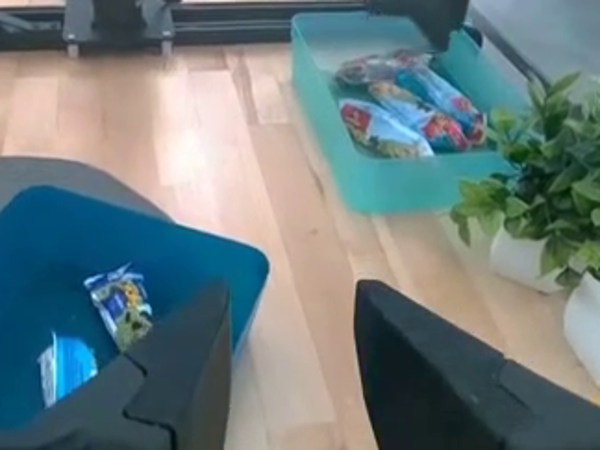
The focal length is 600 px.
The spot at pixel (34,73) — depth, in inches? 24.2 inches.
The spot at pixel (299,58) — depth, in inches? 24.7 inches.
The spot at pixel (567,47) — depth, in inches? 108.7 inches.
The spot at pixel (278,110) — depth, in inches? 24.6 inches.
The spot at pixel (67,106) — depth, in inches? 22.9 inches.
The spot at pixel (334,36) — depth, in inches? 26.5 inches.
